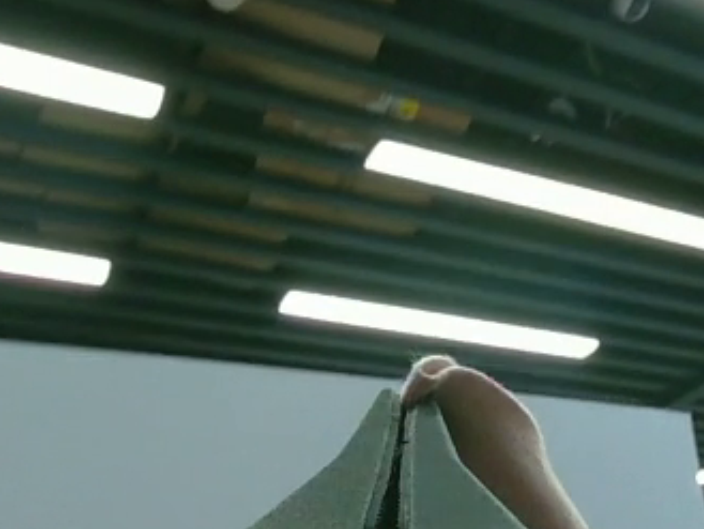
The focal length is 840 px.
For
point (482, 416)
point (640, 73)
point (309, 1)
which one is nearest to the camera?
point (482, 416)

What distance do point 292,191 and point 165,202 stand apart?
0.19 metres

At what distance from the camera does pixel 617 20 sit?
3.511 ft

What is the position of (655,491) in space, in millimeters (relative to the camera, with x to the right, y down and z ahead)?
(430, 321, 1134)

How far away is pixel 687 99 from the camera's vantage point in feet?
4.01

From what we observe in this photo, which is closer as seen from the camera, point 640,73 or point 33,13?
point 33,13

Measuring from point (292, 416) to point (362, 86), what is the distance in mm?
470

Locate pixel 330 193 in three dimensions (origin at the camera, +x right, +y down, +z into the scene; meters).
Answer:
(-0.031, -0.113, 1.372)

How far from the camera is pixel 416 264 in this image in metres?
1.49

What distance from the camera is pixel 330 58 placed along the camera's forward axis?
43.51 inches

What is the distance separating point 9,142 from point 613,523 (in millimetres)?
986

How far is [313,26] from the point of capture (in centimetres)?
108.4

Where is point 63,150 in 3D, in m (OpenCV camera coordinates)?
(-0.407, -0.160, 1.247)

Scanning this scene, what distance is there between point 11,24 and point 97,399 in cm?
46.3

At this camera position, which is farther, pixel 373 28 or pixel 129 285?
pixel 129 285

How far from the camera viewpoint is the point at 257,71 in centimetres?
114.7

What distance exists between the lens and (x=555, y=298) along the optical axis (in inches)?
62.96

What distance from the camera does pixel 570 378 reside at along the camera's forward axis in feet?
5.83

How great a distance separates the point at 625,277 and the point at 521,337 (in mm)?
235

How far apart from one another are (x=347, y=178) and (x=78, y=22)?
472mm

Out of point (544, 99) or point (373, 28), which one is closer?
point (373, 28)

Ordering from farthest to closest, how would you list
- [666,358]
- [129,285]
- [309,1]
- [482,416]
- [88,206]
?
[666,358] → [129,285] → [88,206] → [309,1] → [482,416]

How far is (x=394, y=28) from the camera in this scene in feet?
3.44
